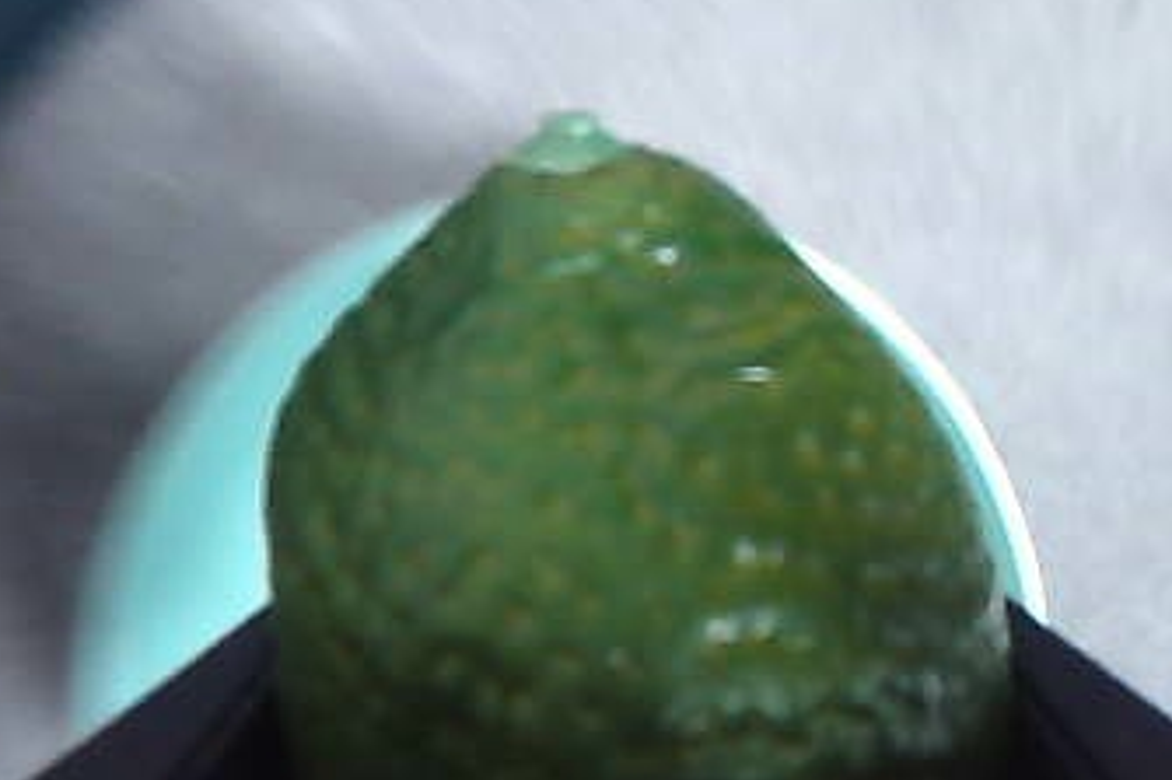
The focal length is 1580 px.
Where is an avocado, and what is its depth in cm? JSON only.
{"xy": [634, 641], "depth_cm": 9.4}
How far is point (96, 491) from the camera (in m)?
0.238
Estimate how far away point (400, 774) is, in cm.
9.8
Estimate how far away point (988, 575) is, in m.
0.111
